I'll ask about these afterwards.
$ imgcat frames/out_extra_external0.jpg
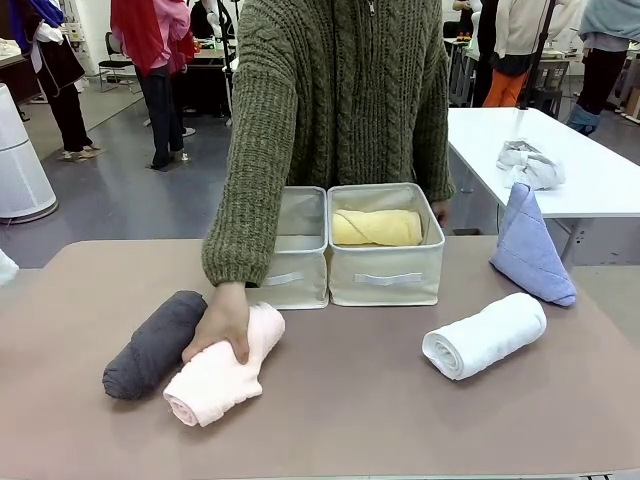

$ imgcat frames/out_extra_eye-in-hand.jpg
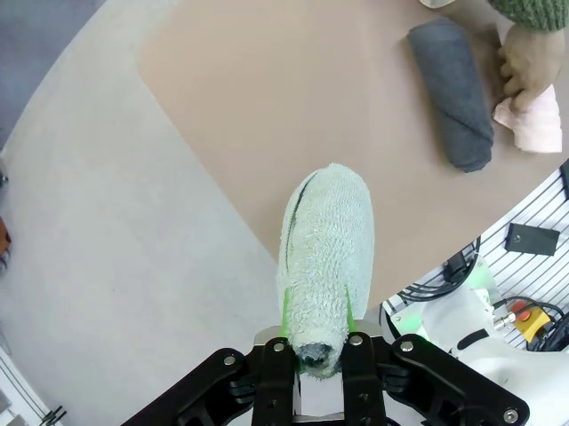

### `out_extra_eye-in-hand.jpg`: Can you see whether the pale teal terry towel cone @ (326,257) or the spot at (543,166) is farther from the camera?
The spot at (543,166).

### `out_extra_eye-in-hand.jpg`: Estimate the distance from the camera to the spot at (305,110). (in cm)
Approx. 45.3 cm.

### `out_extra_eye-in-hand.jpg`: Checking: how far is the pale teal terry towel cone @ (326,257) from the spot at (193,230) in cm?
Approx. 140.2 cm.

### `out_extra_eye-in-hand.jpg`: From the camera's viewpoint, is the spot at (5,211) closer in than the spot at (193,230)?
No.

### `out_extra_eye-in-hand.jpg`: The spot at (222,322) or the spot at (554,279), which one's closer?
The spot at (554,279).

